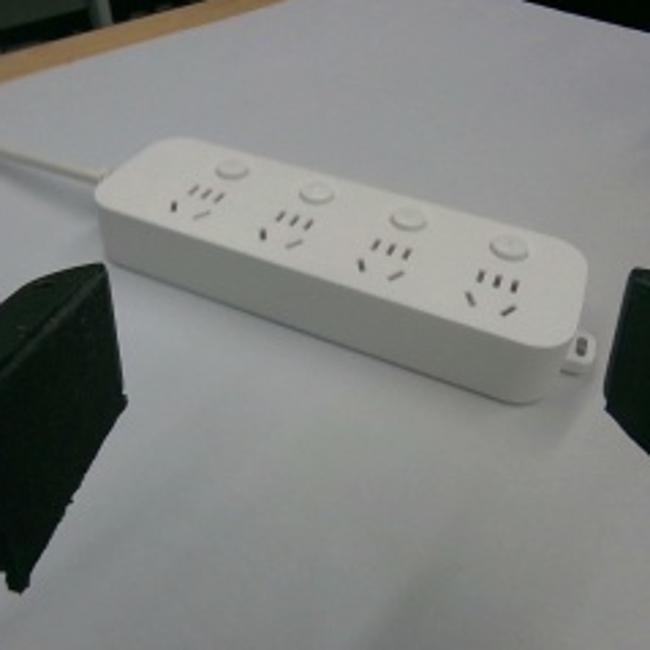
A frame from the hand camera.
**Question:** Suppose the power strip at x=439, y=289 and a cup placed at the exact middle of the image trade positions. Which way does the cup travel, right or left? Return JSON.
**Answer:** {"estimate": "right"}

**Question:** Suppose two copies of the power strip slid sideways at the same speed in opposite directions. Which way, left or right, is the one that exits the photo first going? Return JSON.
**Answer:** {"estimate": "right"}

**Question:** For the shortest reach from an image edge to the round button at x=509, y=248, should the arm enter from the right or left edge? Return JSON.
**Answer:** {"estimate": "right"}

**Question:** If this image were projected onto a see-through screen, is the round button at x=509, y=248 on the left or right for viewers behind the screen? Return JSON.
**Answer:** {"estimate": "left"}

